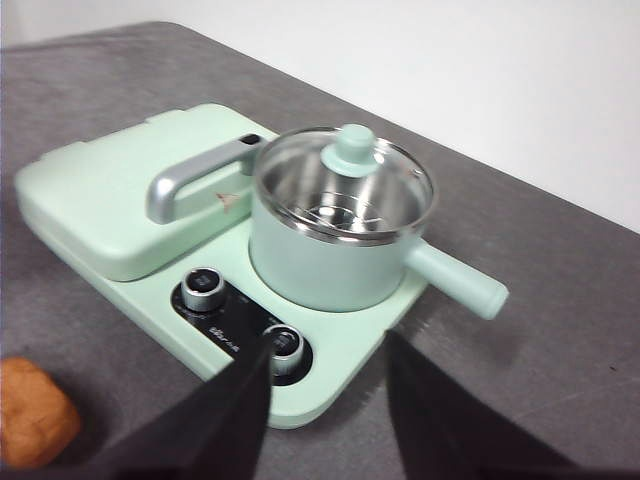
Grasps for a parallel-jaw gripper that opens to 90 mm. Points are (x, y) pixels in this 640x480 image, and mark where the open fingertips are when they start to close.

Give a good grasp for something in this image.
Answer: [[179, 277], [228, 312]]

